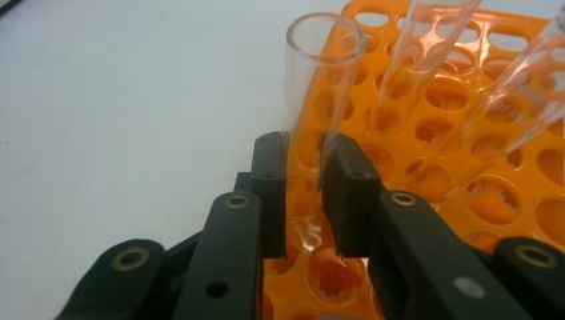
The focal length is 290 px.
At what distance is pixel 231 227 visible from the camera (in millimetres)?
64

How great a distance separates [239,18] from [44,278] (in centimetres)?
22.7

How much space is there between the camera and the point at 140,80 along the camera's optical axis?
222 mm

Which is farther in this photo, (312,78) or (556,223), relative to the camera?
(556,223)

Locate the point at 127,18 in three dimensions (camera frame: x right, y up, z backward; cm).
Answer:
(-14.2, 13.0, -26.4)

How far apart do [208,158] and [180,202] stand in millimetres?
32

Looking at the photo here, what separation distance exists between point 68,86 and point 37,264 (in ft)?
0.455

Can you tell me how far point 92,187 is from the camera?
0.587 feet

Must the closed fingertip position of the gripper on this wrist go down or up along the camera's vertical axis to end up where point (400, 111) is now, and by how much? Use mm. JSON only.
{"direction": "up", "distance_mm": 27}

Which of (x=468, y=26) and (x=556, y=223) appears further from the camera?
(x=468, y=26)

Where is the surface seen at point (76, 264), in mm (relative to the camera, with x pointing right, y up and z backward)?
(-112, -57, -156)

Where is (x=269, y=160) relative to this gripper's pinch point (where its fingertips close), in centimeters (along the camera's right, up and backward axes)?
(-1.2, 0.6, 2.6)

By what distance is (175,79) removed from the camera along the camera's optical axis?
21.9 cm

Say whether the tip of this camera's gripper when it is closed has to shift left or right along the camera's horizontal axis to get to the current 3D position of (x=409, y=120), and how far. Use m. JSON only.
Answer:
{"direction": "right", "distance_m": 0.046}

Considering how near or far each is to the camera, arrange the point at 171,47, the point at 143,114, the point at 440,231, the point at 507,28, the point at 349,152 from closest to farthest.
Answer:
the point at 440,231
the point at 349,152
the point at 507,28
the point at 143,114
the point at 171,47

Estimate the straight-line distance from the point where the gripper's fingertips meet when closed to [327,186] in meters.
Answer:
0.024

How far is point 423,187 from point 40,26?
34.9cm

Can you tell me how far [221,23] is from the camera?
0.813 ft

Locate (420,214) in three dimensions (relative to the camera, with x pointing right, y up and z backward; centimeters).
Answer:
(3.3, -1.3, -6.8)

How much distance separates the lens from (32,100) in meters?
0.221

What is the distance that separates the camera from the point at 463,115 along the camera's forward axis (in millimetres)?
121

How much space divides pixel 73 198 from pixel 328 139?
0.569 feet

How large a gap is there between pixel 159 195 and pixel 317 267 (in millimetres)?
117

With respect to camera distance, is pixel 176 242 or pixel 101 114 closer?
pixel 176 242

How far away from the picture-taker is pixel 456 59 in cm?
13.9

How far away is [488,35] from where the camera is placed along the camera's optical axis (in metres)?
0.147

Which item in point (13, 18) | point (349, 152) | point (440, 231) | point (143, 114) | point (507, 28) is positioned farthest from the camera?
point (13, 18)
